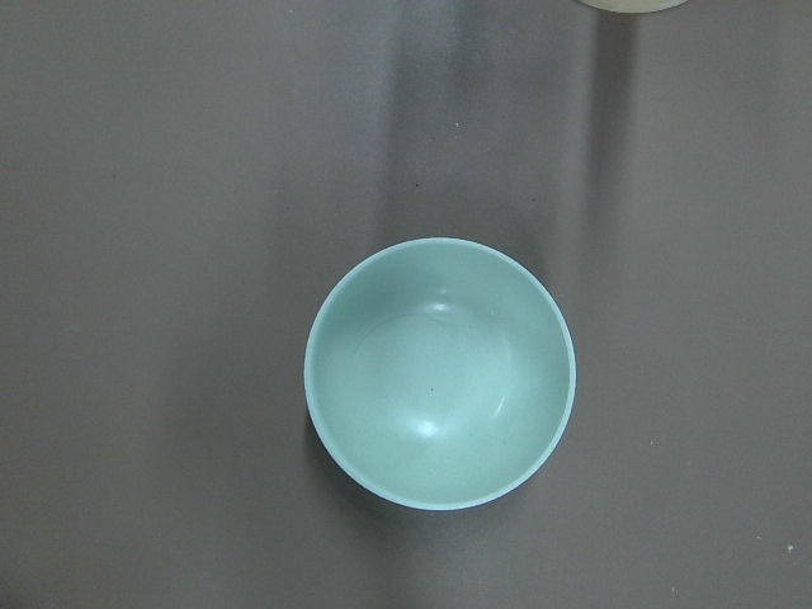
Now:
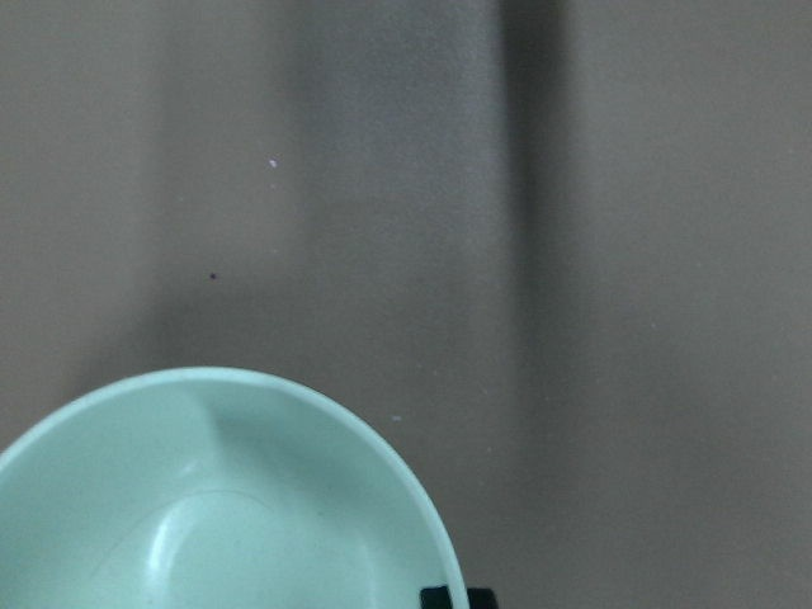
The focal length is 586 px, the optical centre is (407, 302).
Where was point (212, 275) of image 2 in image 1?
[417, 184]
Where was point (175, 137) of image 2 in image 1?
[401, 102]
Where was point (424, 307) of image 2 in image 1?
[534, 215]
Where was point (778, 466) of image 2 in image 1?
[716, 320]
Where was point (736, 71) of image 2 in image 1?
[724, 100]
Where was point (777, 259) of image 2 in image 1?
[732, 209]
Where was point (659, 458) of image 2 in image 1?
[653, 309]
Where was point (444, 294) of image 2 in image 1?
[546, 209]
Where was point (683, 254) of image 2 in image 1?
[680, 201]
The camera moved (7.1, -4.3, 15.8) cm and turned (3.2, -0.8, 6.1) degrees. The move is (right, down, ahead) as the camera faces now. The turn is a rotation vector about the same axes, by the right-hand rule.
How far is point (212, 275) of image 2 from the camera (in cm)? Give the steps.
Match in image 1: (417, 184)
Lens distortion: small
Corrected for the turn = (417, 184) rotated by (-3.2, 0.8, -6.1) degrees = (414, 217)
Shift in x = 414 - 212 = 202 px
Pixels from centre = 414 - 407 = 7 px
Depth = (focal length · move right - pixels from centre · move ahead) / shift = (586 · 7.1 - 7 · 15.8) / 202 = (4160.6 - 110.6) / 202 = 4050 / 202 = 20.0 cm
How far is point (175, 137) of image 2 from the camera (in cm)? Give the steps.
Match in image 1: (401, 102)
Lens distortion: small
Corrected for the turn = (401, 102) rotated by (-3.2, 0.8, -6.1) degrees = (390, 139)
Shift in x = 390 - 175 = 215 px
Pixels from centre = 390 - 407 = -17 px
Depth = (focal length · move right - pixels from centre · move ahead) / shift = (586 · 7.1 - (-17) · 15.8) / 215 = (4160.6 - (-268.6)) / 215 = 4429.2 / 215 = 20.6 cm
